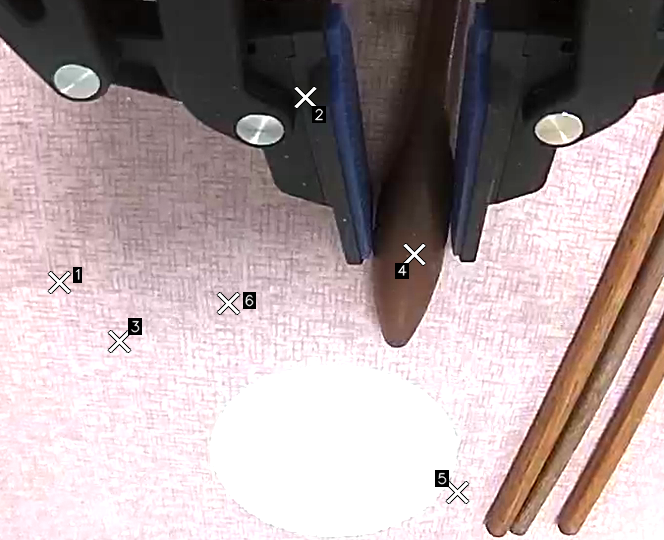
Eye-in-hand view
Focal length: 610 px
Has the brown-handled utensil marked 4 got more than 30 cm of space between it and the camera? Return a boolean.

false

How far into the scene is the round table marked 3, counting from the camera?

15.0 cm

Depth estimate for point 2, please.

8.2 cm

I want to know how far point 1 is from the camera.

14.2 cm

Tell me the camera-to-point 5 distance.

17.4 cm

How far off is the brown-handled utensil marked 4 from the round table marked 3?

7.9 cm

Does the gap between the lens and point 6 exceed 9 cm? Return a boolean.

true

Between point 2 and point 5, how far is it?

13.7 cm

